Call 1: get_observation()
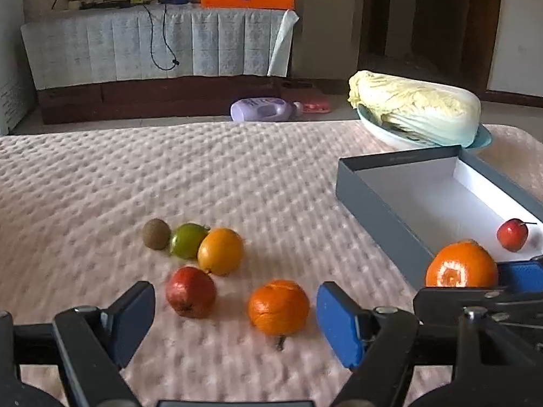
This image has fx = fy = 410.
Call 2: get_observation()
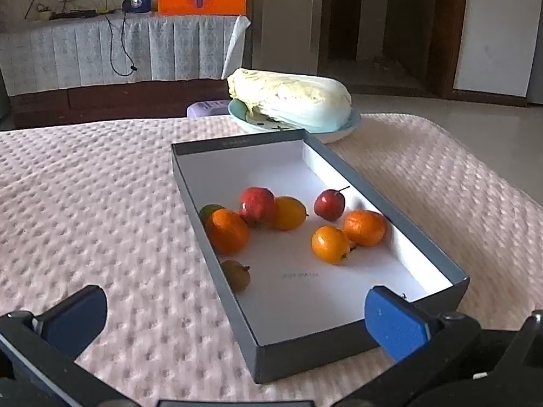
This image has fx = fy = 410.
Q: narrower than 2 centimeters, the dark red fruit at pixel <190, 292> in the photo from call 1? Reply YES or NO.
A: NO
